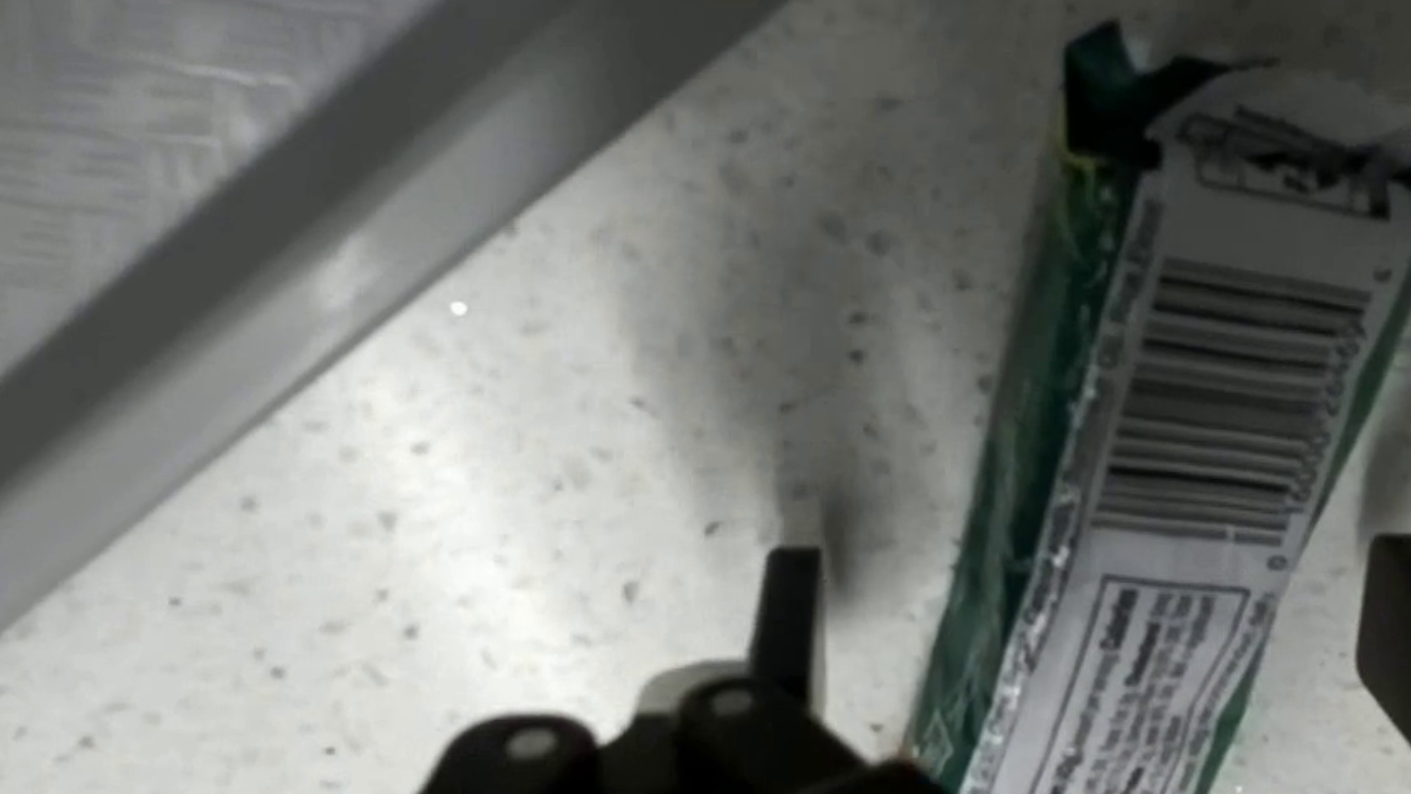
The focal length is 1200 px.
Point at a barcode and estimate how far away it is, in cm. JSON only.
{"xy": [1248, 334], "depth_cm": 13.0}
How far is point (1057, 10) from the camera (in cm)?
13.6
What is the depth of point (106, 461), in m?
0.130
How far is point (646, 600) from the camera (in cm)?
16.7
